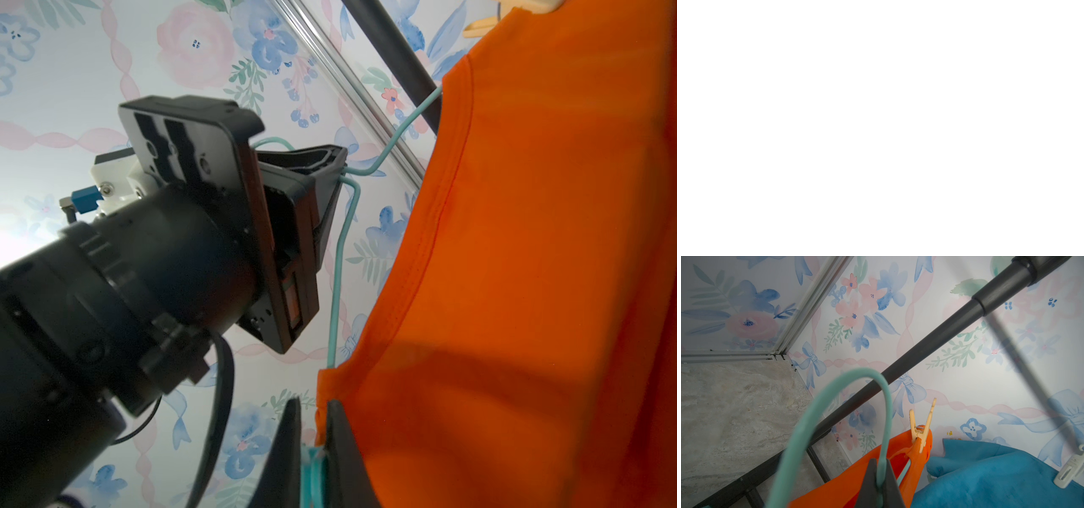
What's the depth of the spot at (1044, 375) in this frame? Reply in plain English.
The depth of the spot at (1044, 375) is 13.0 in.
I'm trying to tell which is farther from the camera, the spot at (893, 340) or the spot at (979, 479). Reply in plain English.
Given the spot at (893, 340) and the spot at (979, 479), the farther one from the lens is the spot at (893, 340).
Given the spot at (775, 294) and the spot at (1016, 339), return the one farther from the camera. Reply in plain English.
Of the two, the spot at (775, 294) and the spot at (1016, 339), the farther is the spot at (775, 294).
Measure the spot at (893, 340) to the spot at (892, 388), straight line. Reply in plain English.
Going straight from the spot at (893, 340) to the spot at (892, 388) covers 5.8 in.
